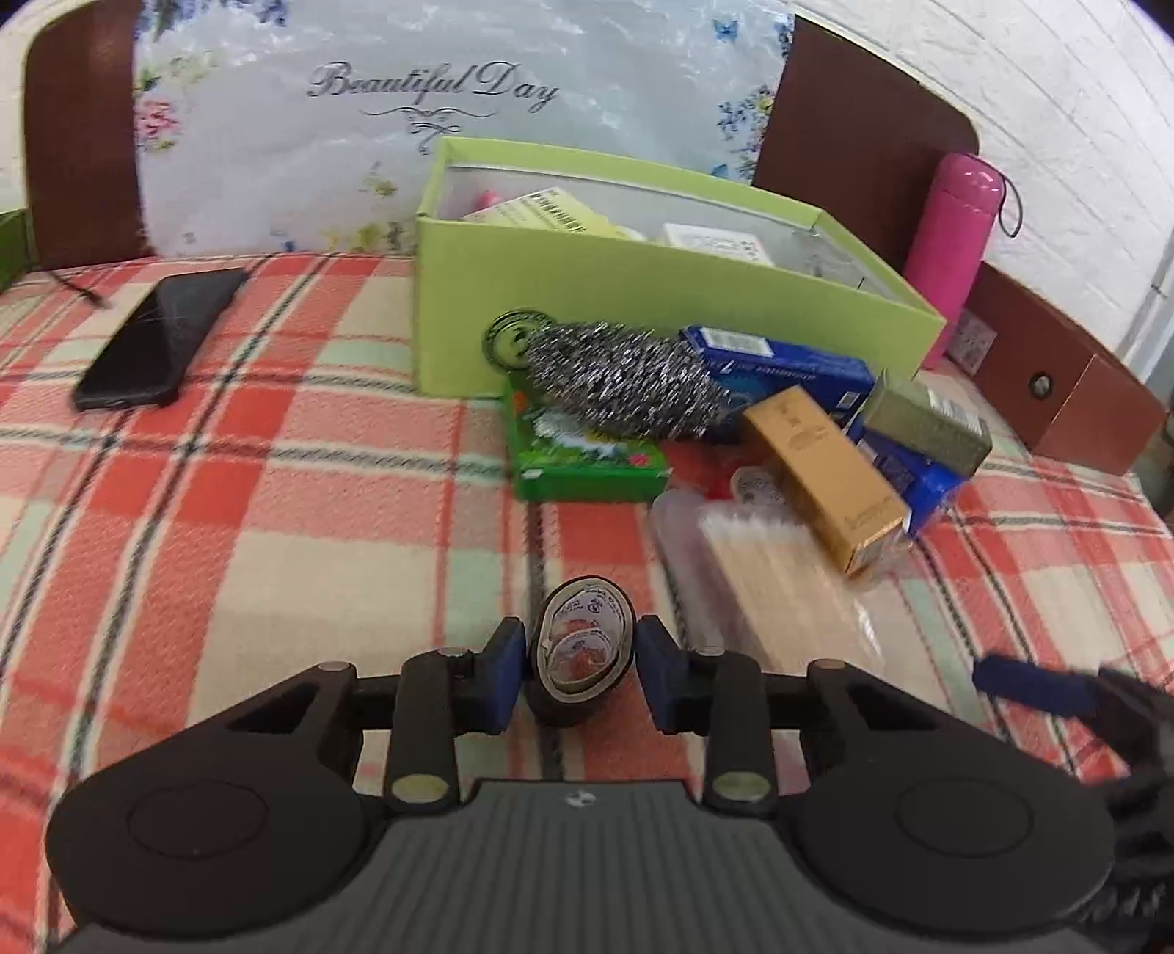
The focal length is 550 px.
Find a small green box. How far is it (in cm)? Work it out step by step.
Pixel: (560, 459)
Edge pixels: (506, 431), (645, 500)
Span in the image = √((645 - 506)² + (500 - 431)²) = 155 px
Real span ≈ 6.2 cm
Depth = focal length × real span / span in the image = 550 × 6.2 / 155 = 22.0 cm
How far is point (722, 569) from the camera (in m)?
0.181
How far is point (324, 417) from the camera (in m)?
0.221
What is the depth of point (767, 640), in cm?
17.0
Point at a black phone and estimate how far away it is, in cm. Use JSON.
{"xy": [140, 365], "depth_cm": 21.1}
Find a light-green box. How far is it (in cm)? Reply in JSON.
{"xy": [478, 273], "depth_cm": 20.0}
